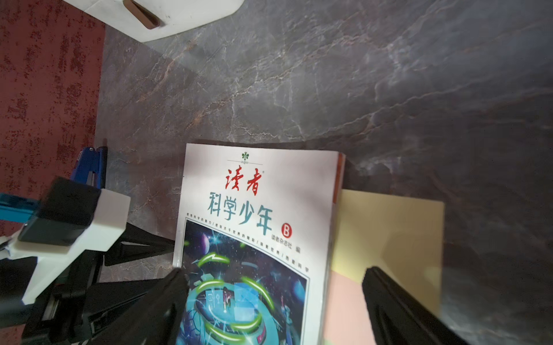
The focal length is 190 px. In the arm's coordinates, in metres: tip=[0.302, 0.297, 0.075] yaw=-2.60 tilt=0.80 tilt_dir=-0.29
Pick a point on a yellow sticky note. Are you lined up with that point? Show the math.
Yellow sticky note: at (389, 233)
Where the gripper would land if lowered straight down: (320, 249)
Error right in the image ≈ 0.045 m
Error up in the image ≈ 0.016 m
Image right, in the arm's axes = (cos(yaw), sin(yaw)) = (cos(-2.60), sin(-2.60)) = (-0.857, -0.516)
Image up, in the arm's axes = (-sin(yaw), cos(yaw)) = (0.516, -0.857)
Move = error right × image right + error up × image up = 0.045 × (-0.857, -0.516) + 0.016 × (0.516, -0.857) = (-0.030, -0.037) m
Target = tip + move = (0.302, 0.297) + (-0.030, -0.037) = (0.272, 0.260) m
Distance to move = √((-0.030)² + (-0.037)²) = 0.048 m
Lined up (within 0.02 m)? 0.048 ≥ 0.02, so no
